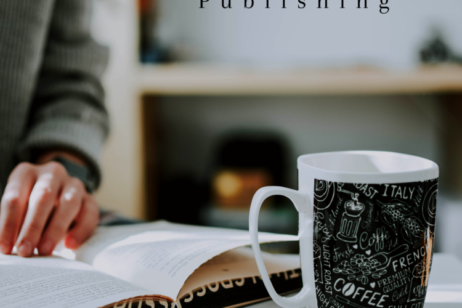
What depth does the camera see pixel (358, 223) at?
389 millimetres

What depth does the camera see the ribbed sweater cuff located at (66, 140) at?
657 millimetres

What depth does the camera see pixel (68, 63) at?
738 millimetres

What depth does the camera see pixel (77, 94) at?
749 millimetres

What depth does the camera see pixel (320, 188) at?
400 millimetres

